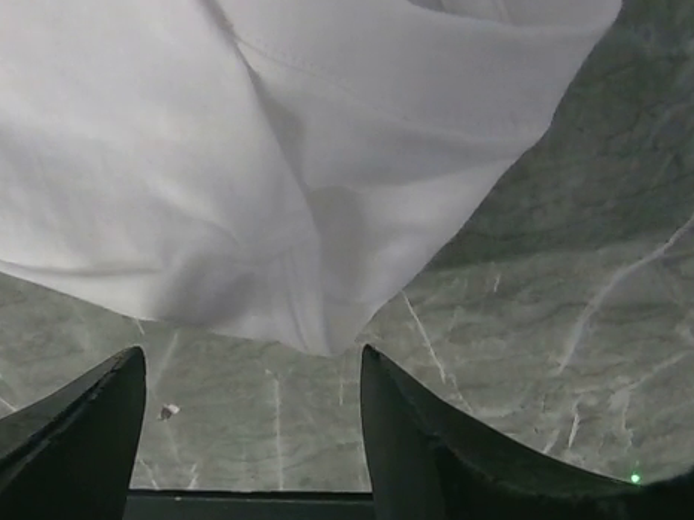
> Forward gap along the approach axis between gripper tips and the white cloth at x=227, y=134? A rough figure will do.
0.03 meters
